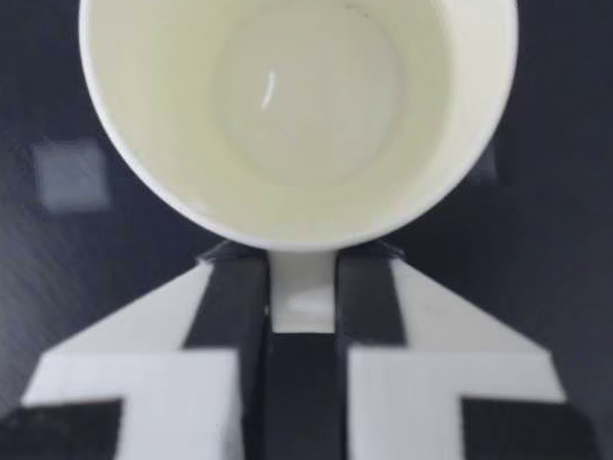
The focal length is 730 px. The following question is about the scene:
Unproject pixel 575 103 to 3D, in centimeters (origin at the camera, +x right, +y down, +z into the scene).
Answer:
(8.3, -3.9, 22.5)

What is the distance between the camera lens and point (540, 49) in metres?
0.23

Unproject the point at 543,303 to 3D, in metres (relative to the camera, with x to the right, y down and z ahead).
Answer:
(0.076, 0.023, 0.233)

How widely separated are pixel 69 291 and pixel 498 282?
14.3 cm

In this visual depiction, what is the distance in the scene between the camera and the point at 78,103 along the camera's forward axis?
0.24 metres

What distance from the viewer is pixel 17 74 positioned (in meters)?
0.25

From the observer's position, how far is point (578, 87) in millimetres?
225

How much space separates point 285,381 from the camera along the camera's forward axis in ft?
0.78

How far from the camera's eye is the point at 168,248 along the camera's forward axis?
245mm

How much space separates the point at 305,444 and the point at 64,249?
104mm

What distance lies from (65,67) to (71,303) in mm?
80

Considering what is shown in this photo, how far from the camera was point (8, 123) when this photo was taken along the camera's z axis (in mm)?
246

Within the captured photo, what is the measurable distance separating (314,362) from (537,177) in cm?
9.2

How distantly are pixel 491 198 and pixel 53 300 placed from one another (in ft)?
0.49

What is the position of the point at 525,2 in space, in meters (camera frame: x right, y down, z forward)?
(0.067, -0.069, 0.225)

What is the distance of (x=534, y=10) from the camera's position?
0.23 m

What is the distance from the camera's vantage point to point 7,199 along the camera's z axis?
0.25m
